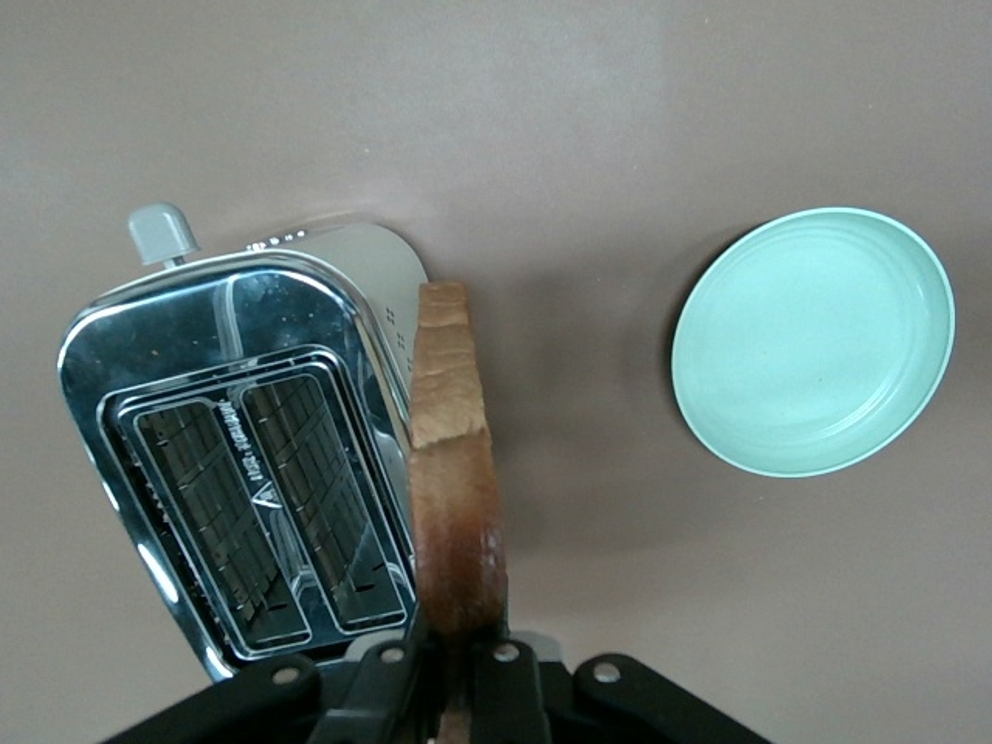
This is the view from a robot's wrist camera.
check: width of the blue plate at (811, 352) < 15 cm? No
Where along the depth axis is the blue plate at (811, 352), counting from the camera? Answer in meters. 0.444 m
